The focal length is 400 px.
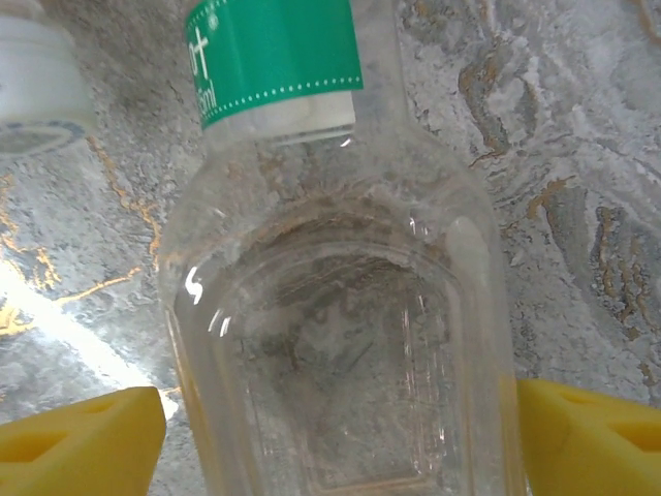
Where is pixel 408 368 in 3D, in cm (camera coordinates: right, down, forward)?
(2.3, 3.6, 12.0)

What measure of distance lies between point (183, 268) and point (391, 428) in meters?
0.08

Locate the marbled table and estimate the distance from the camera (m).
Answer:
(577,155), 0.111 m

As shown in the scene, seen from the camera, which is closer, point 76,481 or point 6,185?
point 76,481

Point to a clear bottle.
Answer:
[331, 311]

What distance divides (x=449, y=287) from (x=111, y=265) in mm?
97

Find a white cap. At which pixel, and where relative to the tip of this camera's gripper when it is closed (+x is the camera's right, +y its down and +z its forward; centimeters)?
[31, 72], offset (-5.3, -6.6, -2.5)

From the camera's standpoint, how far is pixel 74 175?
11.1 cm

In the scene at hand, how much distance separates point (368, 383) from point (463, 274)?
43mm

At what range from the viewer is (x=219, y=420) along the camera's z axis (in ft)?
0.40

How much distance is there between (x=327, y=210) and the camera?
113mm

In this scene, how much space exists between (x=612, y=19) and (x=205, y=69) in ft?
0.35

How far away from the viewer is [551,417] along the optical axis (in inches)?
3.02

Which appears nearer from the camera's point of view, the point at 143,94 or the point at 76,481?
the point at 76,481

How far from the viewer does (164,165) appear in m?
0.11

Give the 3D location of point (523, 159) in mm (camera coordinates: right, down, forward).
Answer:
(53, -25, 111)

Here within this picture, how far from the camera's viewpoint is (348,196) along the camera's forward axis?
112 mm

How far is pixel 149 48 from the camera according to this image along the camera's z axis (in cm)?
10.6

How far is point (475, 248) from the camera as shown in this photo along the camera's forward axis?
0.11 meters
